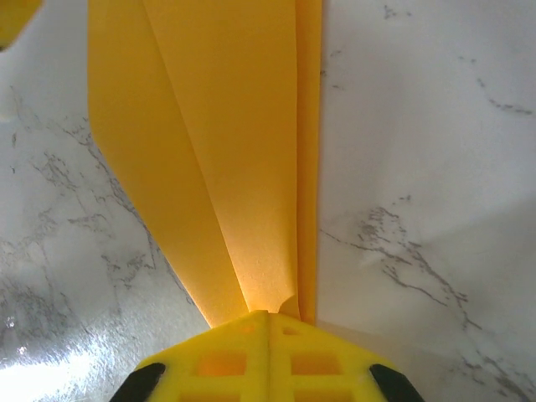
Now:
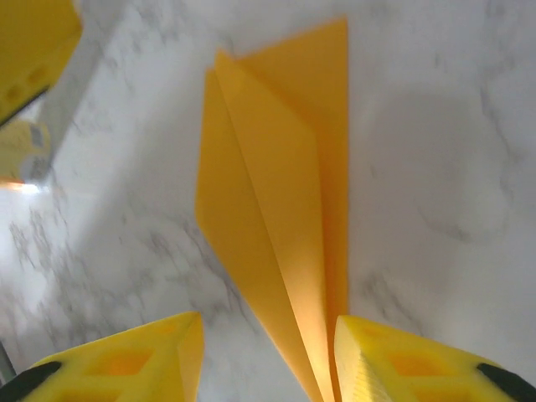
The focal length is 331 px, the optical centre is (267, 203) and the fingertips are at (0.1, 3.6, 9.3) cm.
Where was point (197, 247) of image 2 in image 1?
[104, 171]
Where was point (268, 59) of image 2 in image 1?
out of view
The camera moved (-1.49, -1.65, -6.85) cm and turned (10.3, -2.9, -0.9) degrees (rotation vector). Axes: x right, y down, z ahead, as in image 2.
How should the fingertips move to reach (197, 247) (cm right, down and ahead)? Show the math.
In image 1: (104, 171)
Lens distortion: small
With the camera's turn undone = (104, 171) rotated by (-10.3, 2.9, 0.9) degrees = (125, 228)
Parallax in x = 125 - 197 = -72 px
Pixels from centre = 125 - 267 = -142 px
Depth = (focal length * move right - pixels from centre * move ahead) / parallax = (331 * (-1.49) - (-142) * (-6.85)) / (-72) = (-493.19 - 972.7) / (-72) = -1465.89 / (-72) = 20.4 cm
Right of the camera = (x - centre x) * depth / focal length = (197 - 267) * 20.4 / 331 = -4.3 cm
Down from the camera = (y - centre y) * depth / focal length = (247 - 203) * 20.4 / 331 = 2.7 cm
Offset = (right, down, depth) - fingertips = (-4.3, 2.7, 20.4) - (0.1, 3.6, 9.3) = (-4.4, -0.9, 11.1) cm
Would the fingertips close on that exact spot? no
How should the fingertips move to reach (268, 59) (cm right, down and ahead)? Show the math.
In image 1: out of view, so can't triangulate
Estimated depth ≈ 18.4 cm
Right of the camera = (x - centre x) * depth / focal length = (268 - 267) * 18.4 / 331 = 0.1 cm
Down from the camera = (y - centre y) * depth / focal length = (59 - 203) * 18.4 / 331 = -8.0 cm
Offset = (right, down, depth) - fingertips = (0.1, -8.0, 18.4) - (0.1, 3.6, 9.3) = (0.0, -11.6, 9.1) cm
Would the fingertips close on that exact spot? no
